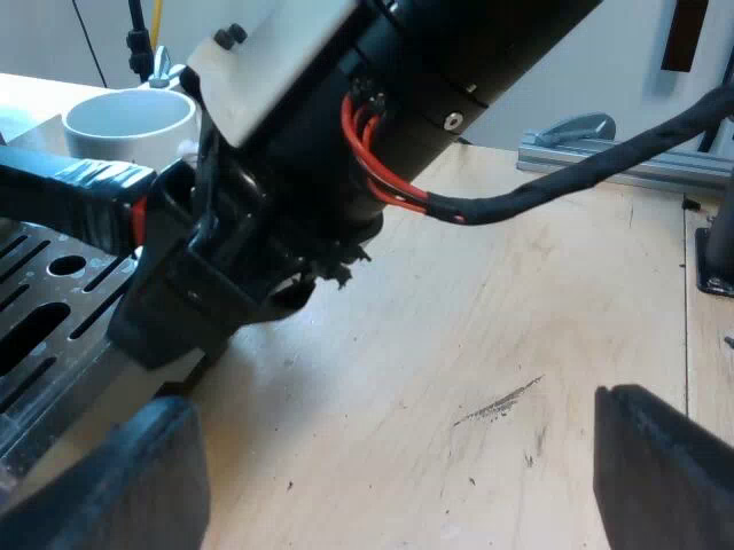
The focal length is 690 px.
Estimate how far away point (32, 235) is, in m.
0.391
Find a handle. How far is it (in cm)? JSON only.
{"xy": [69, 189], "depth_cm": 22.9}
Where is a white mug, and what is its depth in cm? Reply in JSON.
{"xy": [126, 120], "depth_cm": 47.4}
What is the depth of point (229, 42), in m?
0.196
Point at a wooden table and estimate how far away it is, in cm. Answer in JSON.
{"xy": [459, 332], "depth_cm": 41.8}
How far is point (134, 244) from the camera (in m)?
0.233
